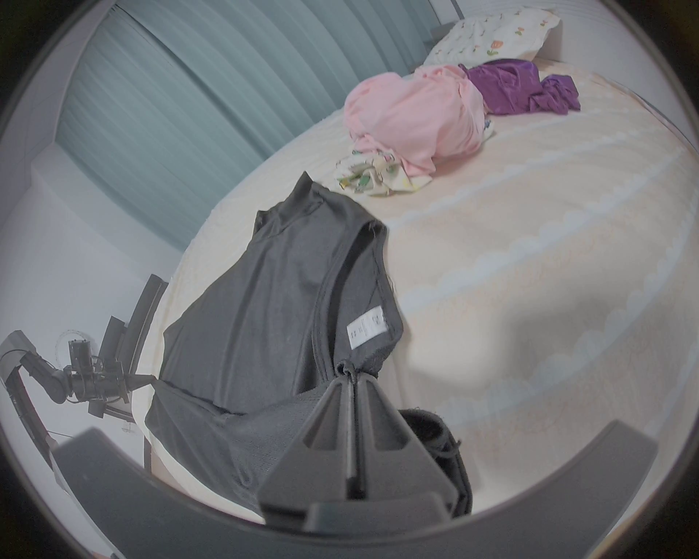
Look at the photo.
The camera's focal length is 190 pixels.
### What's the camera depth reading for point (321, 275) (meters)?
0.178 m.

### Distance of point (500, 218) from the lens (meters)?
0.121 m.

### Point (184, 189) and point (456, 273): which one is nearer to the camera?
Point (456, 273).

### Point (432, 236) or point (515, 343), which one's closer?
Point (515, 343).

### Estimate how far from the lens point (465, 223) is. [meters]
0.136 m.

